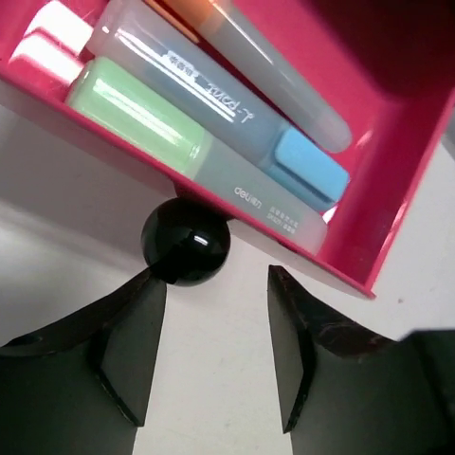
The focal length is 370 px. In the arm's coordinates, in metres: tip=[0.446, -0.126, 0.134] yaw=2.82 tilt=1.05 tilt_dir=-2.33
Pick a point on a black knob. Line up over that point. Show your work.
Black knob: pixel (184, 236)
Going straight down, the gripper lands at: (112, 259)
Gap right in the image ≈ -0.018 m, ignoring height (the point only appears right of the landing spot because of the viewpoint)
Gap up in the image ≈ 0.015 m
Image right, in the arm's axes = (cos(yaw), sin(yaw)) = (cos(2.82), sin(2.82)) = (-0.949, 0.316)
Image up, in the arm's axes = (-sin(yaw), cos(yaw)) = (-0.316, -0.949)
Move = gap right × image right + gap up × image up = -0.018 × (-0.949, 0.316) + 0.015 × (-0.316, -0.949) = (0.012, -0.020) m
Goal = tip + move = (0.446, -0.126) + (0.012, -0.020) = (0.458, -0.146) m
Distance to move = √(0.012² + (-0.020)²) = 0.023 m
Lined up to begin with (within 0.02 m)? 0.023 ≥ 0.02, so no
